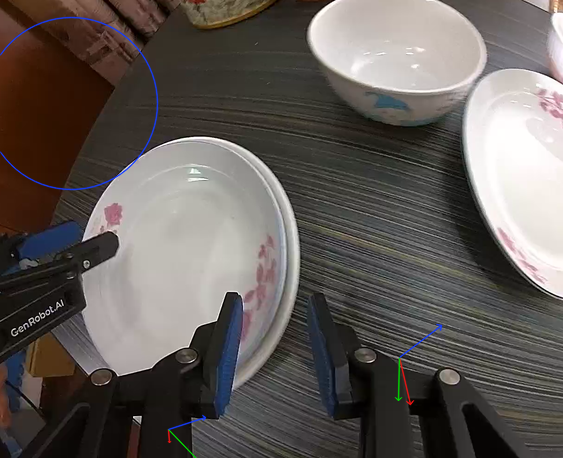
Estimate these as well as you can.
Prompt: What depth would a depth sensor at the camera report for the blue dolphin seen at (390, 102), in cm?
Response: 13.6cm

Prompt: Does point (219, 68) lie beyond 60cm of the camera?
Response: no

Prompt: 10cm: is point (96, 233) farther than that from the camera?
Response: yes

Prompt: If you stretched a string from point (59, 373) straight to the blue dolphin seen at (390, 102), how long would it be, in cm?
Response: 123.4cm

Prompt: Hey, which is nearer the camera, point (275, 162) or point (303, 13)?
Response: point (275, 162)

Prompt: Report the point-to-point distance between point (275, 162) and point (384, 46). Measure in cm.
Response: 12.8cm

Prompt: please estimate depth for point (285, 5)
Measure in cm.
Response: 25.4cm

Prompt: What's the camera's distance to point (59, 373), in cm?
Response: 73.2cm

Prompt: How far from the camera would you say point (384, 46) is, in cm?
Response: 17.8cm

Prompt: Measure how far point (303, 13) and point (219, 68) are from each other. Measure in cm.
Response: 11.0cm

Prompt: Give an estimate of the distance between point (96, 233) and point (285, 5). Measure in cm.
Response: 30.6cm

